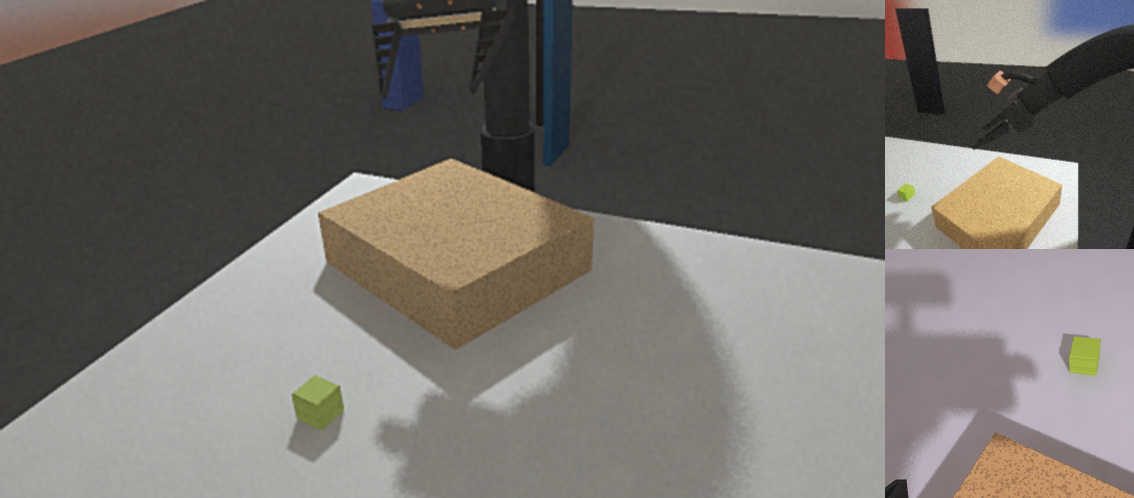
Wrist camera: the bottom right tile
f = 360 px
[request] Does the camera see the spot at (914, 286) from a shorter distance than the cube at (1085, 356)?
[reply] no
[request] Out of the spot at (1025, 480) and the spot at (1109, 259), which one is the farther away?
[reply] the spot at (1109, 259)
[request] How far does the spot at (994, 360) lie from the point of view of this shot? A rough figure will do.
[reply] 18 inches
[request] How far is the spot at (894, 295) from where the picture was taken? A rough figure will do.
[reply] 22 inches
